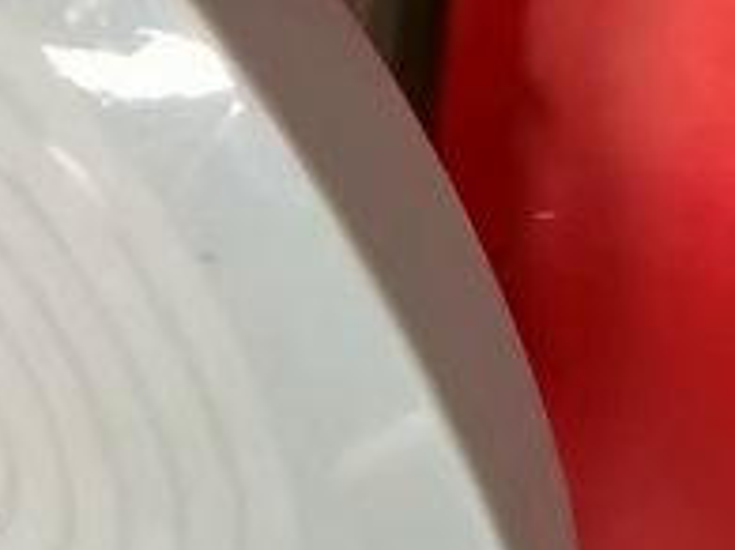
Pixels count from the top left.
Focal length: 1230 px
Is the distance from the camera to the surface at (533, 201) smaller than the distance from the camera to the surface at (39, 114)? No
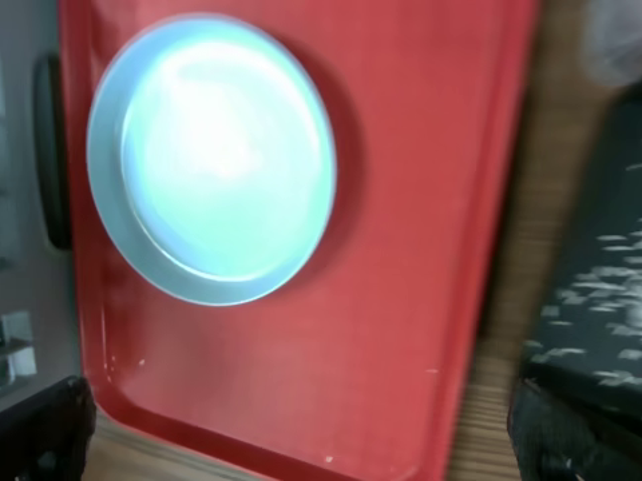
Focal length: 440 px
Is the distance from the camera to the surface at (225, 34) smaller than the distance from the camera to the surface at (58, 416)? No
